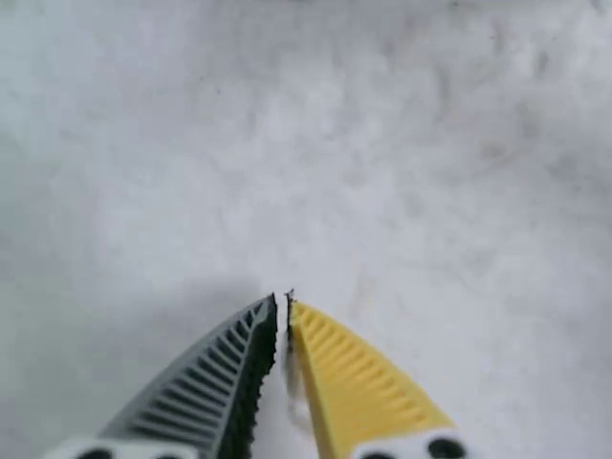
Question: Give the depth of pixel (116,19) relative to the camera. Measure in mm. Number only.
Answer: 160

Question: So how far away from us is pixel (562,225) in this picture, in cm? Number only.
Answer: 14.2

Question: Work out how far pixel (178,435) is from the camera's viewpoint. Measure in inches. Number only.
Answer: 3.2

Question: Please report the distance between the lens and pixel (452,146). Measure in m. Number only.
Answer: 0.148

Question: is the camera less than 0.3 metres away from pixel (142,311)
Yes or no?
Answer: yes

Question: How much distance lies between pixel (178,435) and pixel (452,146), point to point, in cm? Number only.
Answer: 12.0

